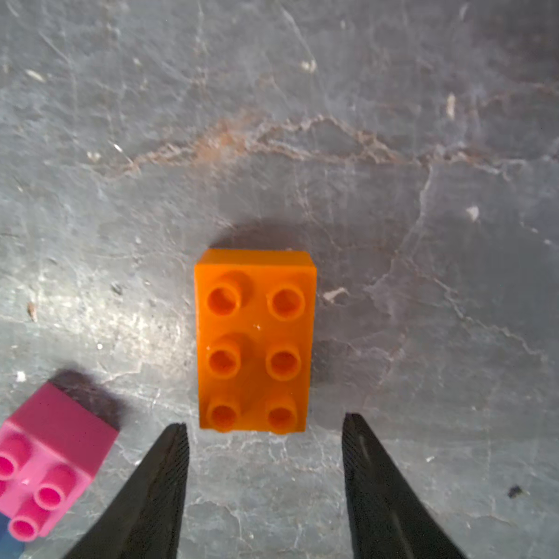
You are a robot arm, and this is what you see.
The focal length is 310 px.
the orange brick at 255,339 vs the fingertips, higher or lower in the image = higher
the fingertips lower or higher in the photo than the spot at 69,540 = higher
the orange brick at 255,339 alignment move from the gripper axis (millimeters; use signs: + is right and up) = (-1, 35)
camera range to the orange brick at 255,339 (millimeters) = 84
